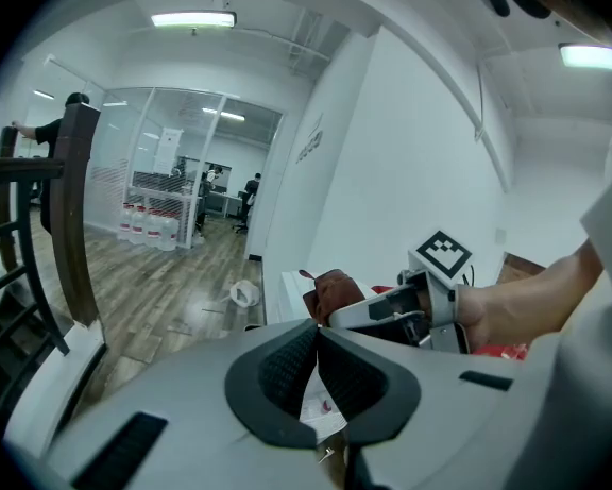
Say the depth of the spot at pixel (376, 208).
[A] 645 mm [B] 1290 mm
A
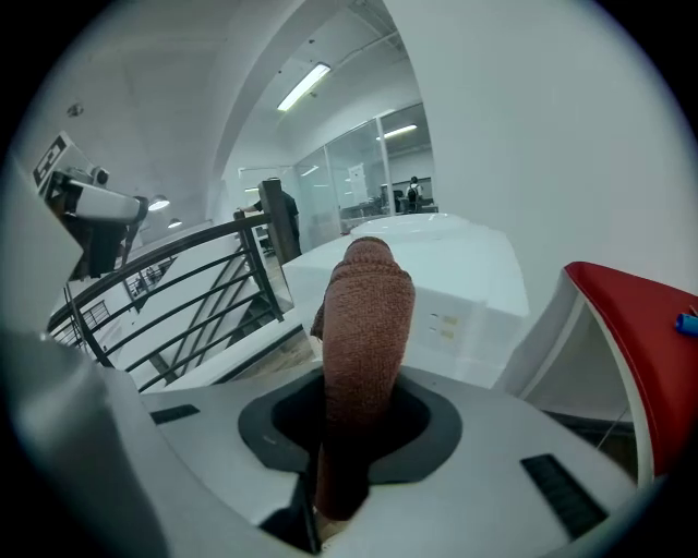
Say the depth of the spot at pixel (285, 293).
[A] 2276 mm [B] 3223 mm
A
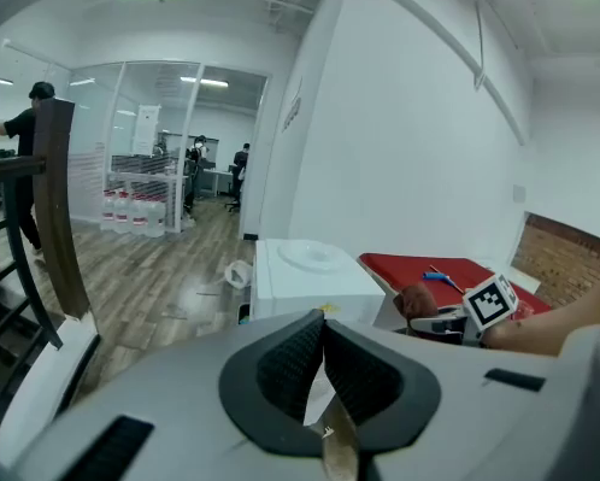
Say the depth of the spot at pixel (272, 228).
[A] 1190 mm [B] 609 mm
A
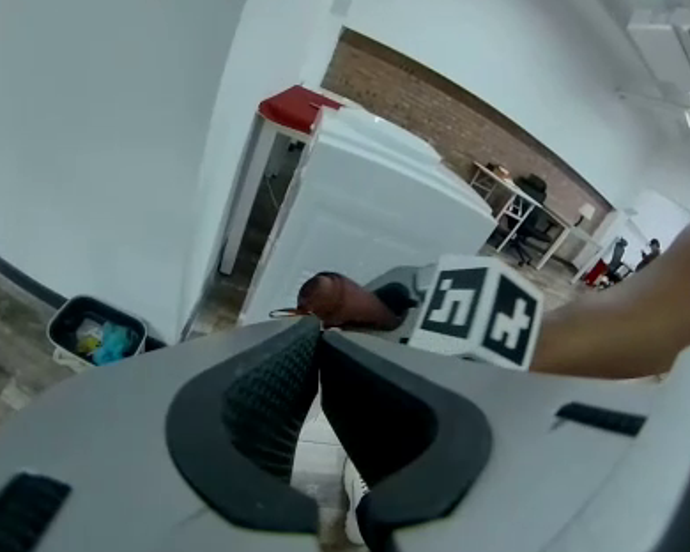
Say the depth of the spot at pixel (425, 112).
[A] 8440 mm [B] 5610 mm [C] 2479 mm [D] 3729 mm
C
